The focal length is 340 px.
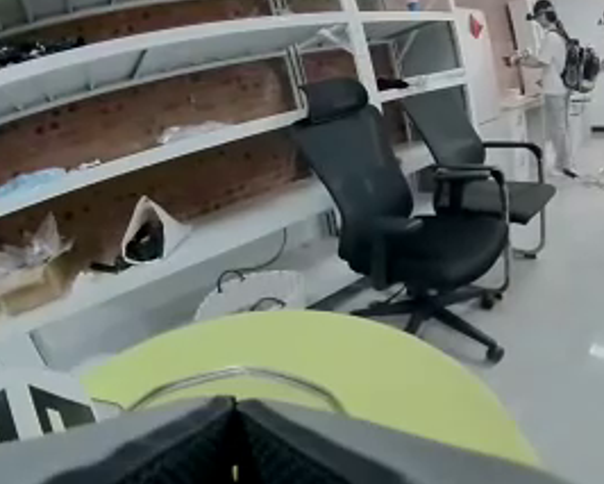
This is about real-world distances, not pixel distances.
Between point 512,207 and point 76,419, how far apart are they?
5.608 feet

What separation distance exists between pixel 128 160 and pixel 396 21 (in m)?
1.686

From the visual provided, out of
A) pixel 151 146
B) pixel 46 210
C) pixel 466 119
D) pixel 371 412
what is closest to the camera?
pixel 371 412

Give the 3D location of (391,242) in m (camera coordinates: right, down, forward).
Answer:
(0.293, 0.001, 1.132)

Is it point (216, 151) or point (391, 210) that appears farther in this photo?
point (216, 151)

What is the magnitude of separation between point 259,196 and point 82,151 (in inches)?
41.77

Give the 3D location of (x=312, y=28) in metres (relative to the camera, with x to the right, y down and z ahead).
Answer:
(0.082, -1.045, 1.538)

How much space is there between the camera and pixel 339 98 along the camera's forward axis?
4.611 ft

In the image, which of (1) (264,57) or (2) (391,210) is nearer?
(2) (391,210)

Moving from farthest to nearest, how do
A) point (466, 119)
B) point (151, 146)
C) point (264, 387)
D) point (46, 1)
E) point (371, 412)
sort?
1. point (466, 119)
2. point (151, 146)
3. point (46, 1)
4. point (264, 387)
5. point (371, 412)

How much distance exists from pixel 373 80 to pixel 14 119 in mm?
1811

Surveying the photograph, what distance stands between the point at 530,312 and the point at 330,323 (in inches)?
58.32

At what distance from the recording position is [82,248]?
159.0 cm

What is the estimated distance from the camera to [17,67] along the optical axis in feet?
2.627

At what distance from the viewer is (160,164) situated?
1766 millimetres

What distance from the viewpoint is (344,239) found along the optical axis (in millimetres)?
1373

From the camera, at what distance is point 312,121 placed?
4.487ft

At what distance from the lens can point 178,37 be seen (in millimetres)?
1102

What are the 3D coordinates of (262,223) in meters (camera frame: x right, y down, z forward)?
(-0.173, -0.080, 1.506)

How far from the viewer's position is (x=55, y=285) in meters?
1.064

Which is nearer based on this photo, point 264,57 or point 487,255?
point 487,255

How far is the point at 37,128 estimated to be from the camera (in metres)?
1.351

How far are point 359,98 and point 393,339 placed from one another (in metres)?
1.284
